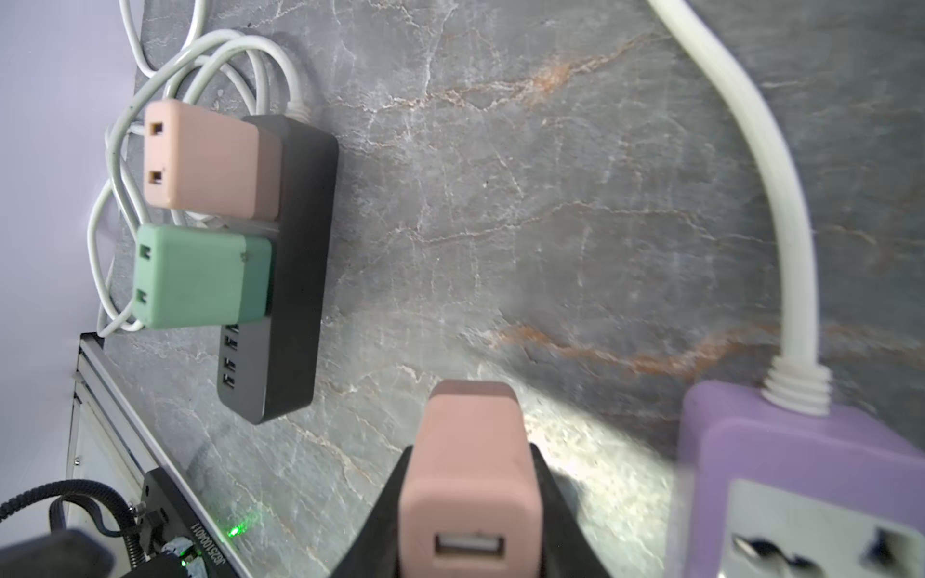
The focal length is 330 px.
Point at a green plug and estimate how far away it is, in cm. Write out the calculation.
Location: (200, 271)
Endpoints: (197, 325), (206, 229)
Size in pixels = sqrt((206 - 197)^2 + (325 - 229)^2) = 96 px
Real size ≈ 4.0 cm
Distance from the camera = focal length * real size / size in pixels = 330 * 4.0 / 96 = 13.8 cm
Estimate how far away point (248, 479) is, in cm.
24.0
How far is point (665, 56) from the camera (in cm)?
11.5
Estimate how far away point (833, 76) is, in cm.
9.5
